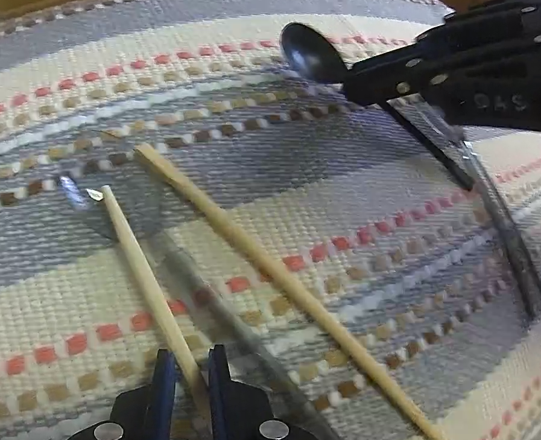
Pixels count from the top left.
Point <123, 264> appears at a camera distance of 13 cm.
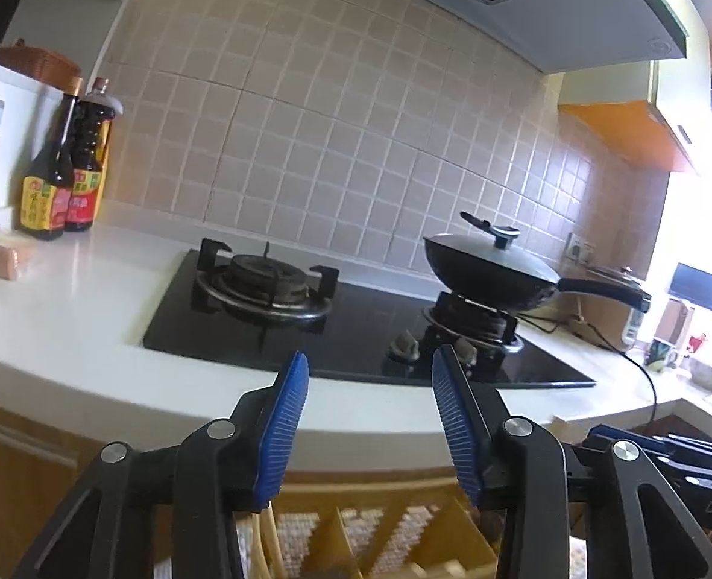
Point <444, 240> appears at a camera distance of 68 cm.
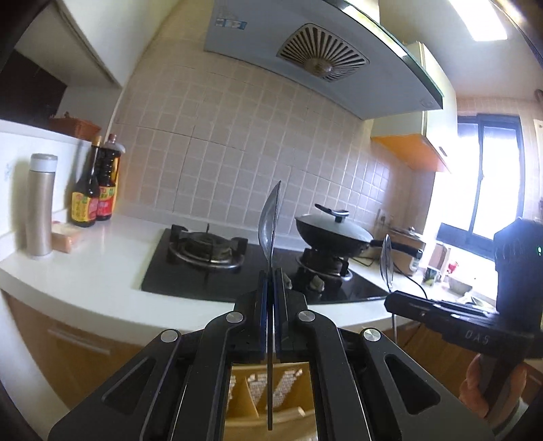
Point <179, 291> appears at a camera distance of 34 cm.
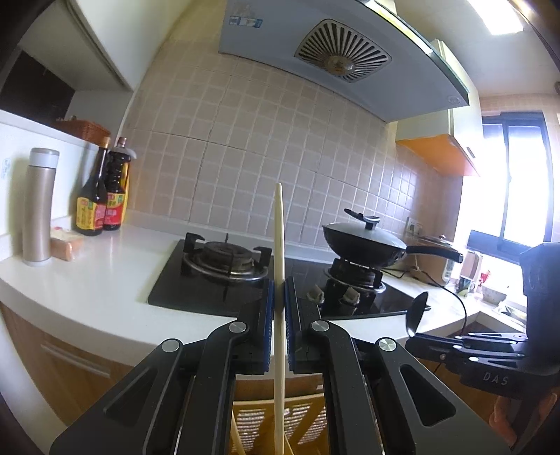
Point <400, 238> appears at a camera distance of 109 cm.
